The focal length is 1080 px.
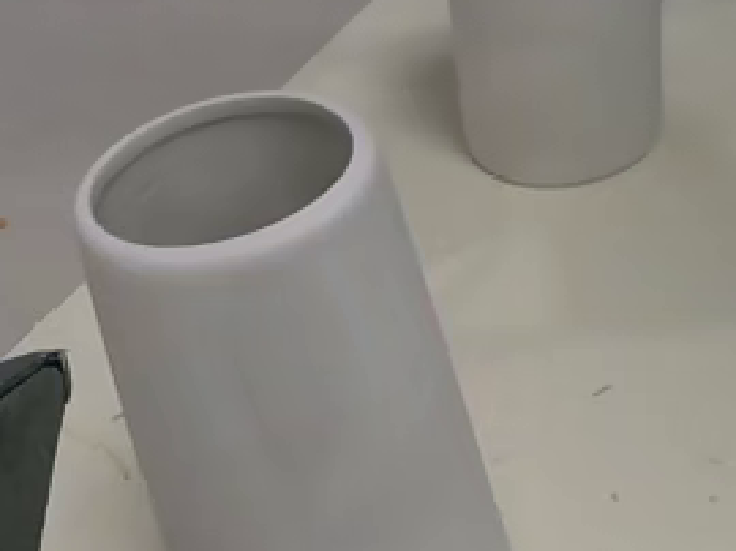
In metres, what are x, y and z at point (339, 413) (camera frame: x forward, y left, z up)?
(0.188, 0.005, -0.024)

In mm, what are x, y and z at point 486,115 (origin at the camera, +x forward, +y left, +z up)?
(396, -42, 58)

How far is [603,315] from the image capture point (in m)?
0.34

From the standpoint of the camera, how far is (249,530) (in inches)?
7.73

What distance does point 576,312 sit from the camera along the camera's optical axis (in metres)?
0.35

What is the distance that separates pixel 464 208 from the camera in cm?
40.3

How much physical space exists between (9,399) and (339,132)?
114mm

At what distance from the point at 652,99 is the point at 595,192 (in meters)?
0.04

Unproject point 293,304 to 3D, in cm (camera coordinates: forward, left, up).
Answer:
(17.5, 1.2, -0.5)

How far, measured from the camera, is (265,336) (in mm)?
175

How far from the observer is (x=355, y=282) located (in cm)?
18.2

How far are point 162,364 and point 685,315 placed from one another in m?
0.21

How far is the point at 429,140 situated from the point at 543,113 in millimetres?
71

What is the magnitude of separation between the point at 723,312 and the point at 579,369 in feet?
0.17

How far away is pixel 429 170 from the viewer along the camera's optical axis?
1.400 ft

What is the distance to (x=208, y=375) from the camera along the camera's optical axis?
178 mm

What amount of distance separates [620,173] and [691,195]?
2.9cm

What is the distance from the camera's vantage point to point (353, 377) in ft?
0.61
